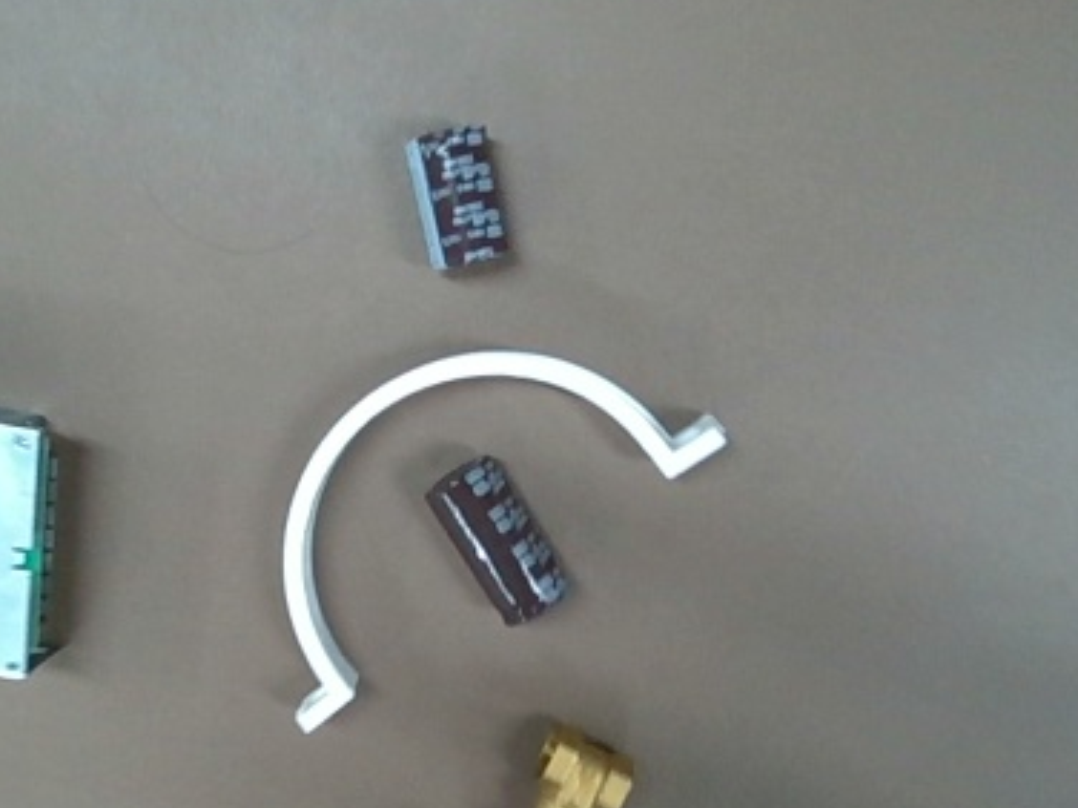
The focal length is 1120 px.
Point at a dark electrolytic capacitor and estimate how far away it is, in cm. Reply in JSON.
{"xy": [477, 505], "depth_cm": 41.5}
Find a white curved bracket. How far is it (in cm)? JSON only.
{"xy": [680, 451], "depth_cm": 40.9}
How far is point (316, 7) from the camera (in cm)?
40.4
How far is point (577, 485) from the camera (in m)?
0.437
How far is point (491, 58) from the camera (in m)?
0.405
